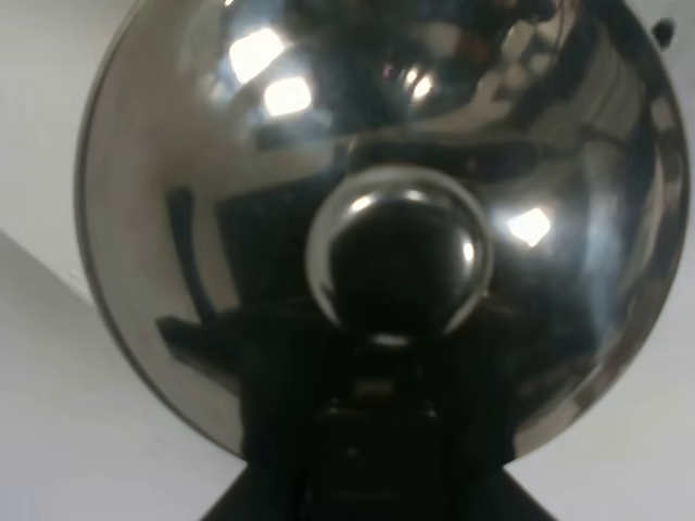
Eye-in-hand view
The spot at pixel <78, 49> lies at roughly 25.2cm from the camera.
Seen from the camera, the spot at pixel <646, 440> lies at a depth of 38.5cm.
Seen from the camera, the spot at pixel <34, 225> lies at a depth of 36.5cm.
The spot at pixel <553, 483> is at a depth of 44.3cm.
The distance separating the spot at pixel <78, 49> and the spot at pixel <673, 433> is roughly 35.3cm.
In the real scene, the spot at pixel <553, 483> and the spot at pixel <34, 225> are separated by 35.9cm, point to point.
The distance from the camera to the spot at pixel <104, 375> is 43.6cm.
